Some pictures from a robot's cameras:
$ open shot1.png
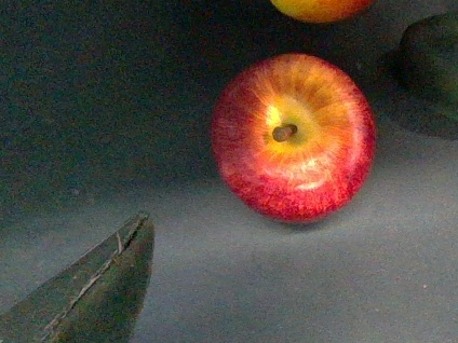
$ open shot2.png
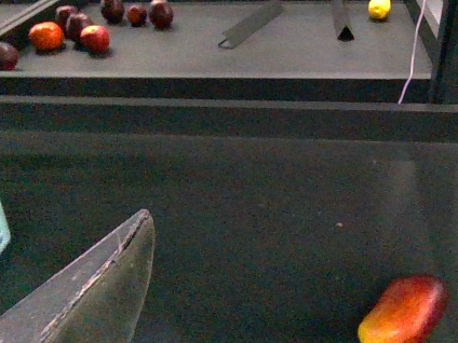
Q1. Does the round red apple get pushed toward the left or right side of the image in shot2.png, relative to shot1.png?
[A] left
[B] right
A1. A

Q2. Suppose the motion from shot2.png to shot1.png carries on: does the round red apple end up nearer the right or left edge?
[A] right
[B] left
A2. A

